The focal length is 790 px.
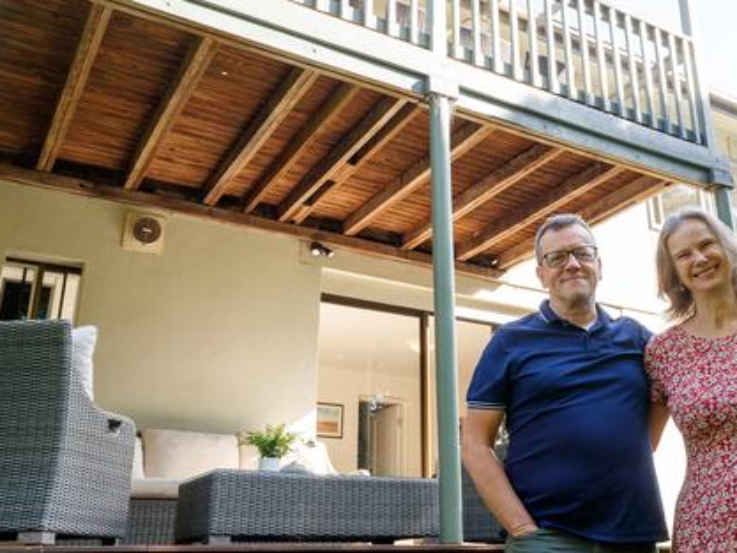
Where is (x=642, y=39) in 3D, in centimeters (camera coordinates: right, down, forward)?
(191, -166, 543)

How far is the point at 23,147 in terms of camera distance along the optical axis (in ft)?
17.9

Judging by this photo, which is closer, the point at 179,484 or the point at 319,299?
the point at 179,484

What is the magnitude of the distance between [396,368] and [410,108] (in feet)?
17.5

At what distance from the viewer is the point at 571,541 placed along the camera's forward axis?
1.63 metres

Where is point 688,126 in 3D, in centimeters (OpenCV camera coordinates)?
(225, -106, 551)

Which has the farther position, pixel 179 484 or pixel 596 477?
pixel 179 484

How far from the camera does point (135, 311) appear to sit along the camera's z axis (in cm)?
595

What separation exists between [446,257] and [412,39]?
1.31 meters

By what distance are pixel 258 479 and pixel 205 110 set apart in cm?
263

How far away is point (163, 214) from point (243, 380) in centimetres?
143

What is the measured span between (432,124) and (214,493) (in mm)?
2197

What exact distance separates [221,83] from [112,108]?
0.79 metres

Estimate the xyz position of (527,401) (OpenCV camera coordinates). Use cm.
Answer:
(36, 28, 179)

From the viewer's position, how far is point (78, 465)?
2858mm

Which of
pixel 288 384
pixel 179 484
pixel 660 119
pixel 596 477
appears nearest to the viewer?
pixel 596 477

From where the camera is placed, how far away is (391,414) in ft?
32.7

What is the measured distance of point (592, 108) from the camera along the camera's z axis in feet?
16.3

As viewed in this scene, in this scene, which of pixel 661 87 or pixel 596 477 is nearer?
pixel 596 477

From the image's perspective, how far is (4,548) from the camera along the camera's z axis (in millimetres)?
2373

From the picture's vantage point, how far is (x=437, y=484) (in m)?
3.72

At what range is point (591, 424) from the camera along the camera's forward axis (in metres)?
1.71

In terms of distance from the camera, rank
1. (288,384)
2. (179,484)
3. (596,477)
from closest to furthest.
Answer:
(596,477), (179,484), (288,384)
